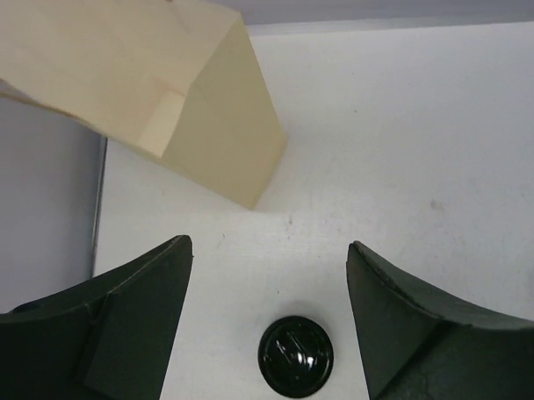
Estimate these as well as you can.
**Question:** What's the spacing between the jaw tips and the paper bag seen at <159, 73>? Roughly is fine.
**Answer:** 40cm.

